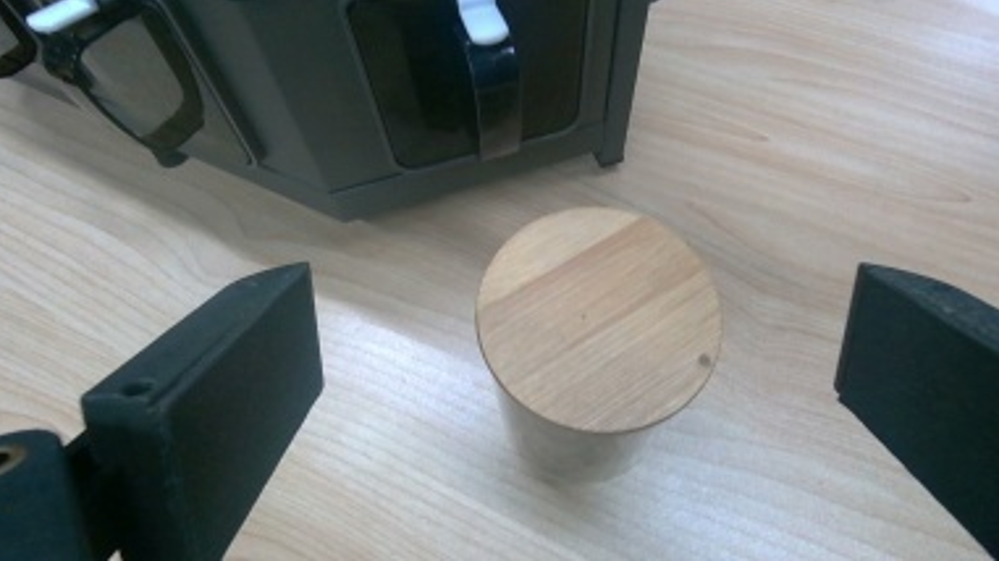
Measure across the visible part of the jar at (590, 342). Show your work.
True span ~ 5.9 cm
Edges: (493, 376), (716, 299)
Apparent span = sqrt((716 - 493)**2 + (376 - 299)**2) = 236 px
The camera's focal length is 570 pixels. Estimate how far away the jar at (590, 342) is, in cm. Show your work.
Depth = focal length * true span / apparent span = 570 * 5.9 / 236 = 14.2 cm
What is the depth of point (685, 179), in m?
0.278
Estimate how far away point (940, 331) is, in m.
0.074
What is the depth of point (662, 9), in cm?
34.2
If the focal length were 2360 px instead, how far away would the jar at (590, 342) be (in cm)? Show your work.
Depth = focal length * true span / apparent span = 2360 * 5.9 / 236 = 59.0 cm
